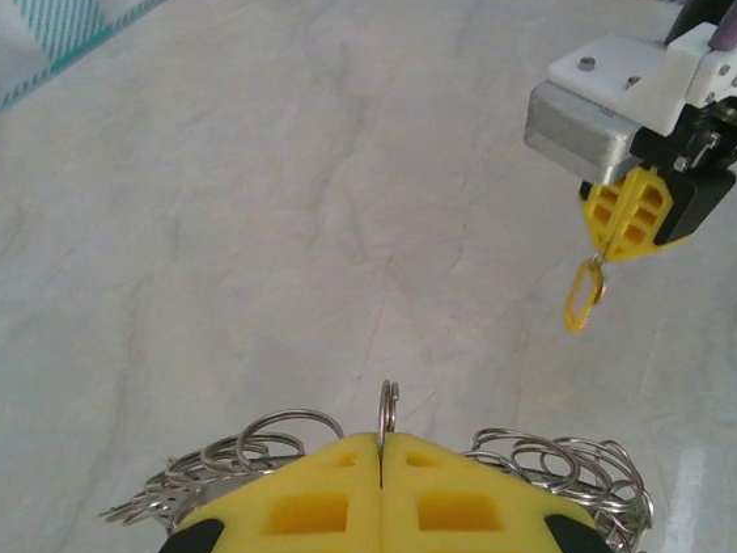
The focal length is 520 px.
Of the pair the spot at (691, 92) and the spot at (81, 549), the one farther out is the spot at (81, 549).
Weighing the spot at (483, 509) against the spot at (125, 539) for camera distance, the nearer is the spot at (483, 509).
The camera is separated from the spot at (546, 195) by 41 centimetres.
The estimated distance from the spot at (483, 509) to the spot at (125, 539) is 28 centimetres.
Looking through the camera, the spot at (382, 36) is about 56 centimetres away.
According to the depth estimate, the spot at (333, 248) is 39 centimetres from the camera.
